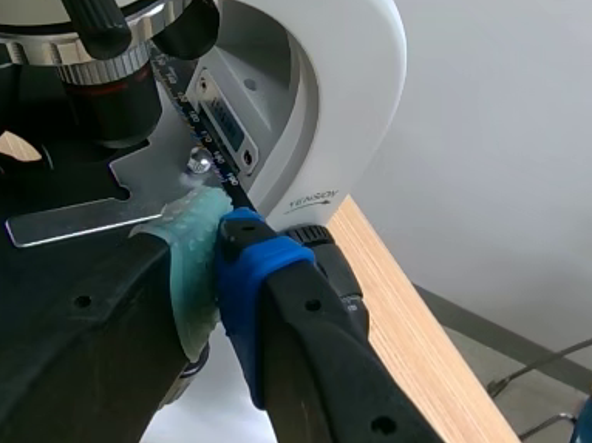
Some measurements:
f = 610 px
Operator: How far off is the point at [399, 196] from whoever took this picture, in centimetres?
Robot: 130 centimetres.
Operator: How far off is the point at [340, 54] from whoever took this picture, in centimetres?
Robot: 18 centimetres.
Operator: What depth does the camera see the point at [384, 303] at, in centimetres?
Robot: 47 centimetres.
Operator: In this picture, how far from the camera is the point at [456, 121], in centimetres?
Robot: 115 centimetres.
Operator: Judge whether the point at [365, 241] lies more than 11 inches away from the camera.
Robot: Yes.
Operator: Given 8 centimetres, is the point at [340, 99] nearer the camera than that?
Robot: No.
